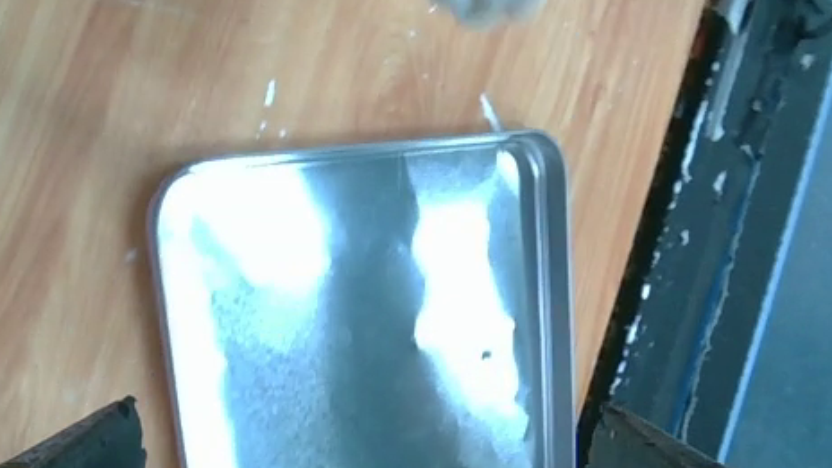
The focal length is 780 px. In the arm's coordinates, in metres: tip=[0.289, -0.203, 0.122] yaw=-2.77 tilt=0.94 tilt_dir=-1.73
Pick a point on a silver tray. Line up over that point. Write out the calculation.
Silver tray: pixel (363, 264)
Where the gripper would land: (158, 344)
Error right in the picture: about 0.078 m
Error up in the picture: about 0.023 m
Picture right, in the arm's axes = (cos(yaw), sin(yaw)) = (cos(-2.77), sin(-2.77)) = (-0.932, -0.363)
Picture up, in the arm's axes = (-sin(yaw), cos(yaw)) = (0.363, -0.932)
Move = error right * picture right + error up * picture up = 0.078 * (-0.932, -0.363) + 0.023 * (0.363, -0.932) = (-0.064, -0.050) m
Target = tip + move = (0.289, -0.203) + (-0.064, -0.050) = (0.225, -0.253) m
Distance to move = sqrt((-0.064)^2 + (-0.050)^2) = 0.081 m
Lined up already (within 0.02 m)? 0.081 >= 0.02, so no
